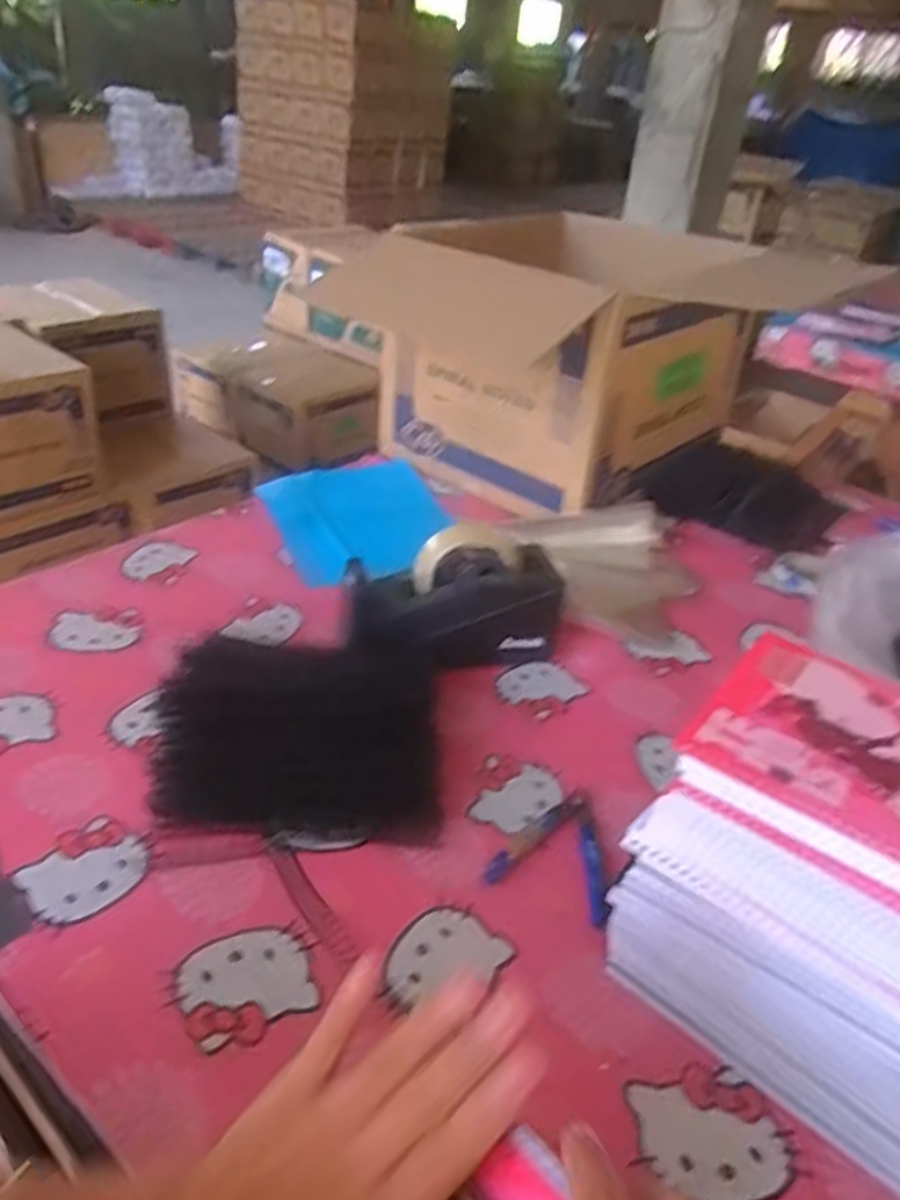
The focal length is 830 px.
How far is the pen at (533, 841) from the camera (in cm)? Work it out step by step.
Opposite edges: (482, 878), (582, 796)
Actual size across the line of sight ~ 9.4 cm
Size in the image = sqrt((582 - 482)**2 + (878 - 796)**2) = 129 px
Distance from the camera = focal length * actual size / size in the image = 830 * 9.4 / 129 = 60.5 cm
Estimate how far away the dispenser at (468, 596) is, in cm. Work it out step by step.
Opposite edges: (347, 598), (564, 596)
Actual size across the line of sight ~ 19.9 cm
Size in the image = sqrt((564 - 347)**2 + (598 - 596)**2) = 217 px
Distance from the camera = focal length * actual size / size in the image = 830 * 19.9 / 217 = 76.1 cm
